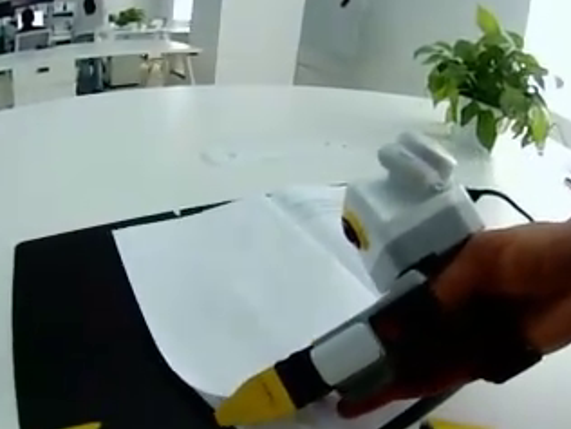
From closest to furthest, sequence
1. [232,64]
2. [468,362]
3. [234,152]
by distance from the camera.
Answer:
[468,362] → [234,152] → [232,64]

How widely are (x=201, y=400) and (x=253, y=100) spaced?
86.9cm

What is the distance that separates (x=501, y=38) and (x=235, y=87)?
770mm

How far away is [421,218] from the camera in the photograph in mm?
193

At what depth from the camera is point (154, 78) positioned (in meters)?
4.573

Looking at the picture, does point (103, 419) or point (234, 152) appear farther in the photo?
point (234, 152)

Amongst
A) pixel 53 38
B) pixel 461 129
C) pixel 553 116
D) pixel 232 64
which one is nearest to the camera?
pixel 461 129

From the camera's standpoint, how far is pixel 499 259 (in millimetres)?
170

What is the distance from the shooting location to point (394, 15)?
9.005 feet

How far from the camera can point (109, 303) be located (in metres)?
0.280

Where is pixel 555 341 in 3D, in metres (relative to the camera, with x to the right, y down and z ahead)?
(0.143, 0.061, 0.154)

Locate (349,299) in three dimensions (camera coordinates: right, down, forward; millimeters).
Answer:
(55, 72, 318)

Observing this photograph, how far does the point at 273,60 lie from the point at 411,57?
110.6 cm

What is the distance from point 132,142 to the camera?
2.005 feet

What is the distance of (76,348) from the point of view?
23.5 cm

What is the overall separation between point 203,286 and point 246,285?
3.7 centimetres

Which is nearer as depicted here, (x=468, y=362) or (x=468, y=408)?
(x=468, y=362)

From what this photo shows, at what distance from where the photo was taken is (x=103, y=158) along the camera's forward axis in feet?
1.767

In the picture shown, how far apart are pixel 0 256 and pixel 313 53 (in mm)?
3663

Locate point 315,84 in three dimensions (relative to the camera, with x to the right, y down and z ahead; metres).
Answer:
(0.303, -1.299, 3.641)

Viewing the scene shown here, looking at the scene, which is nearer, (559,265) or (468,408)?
(559,265)

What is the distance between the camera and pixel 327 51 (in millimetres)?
3378

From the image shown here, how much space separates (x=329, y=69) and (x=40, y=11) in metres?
3.641
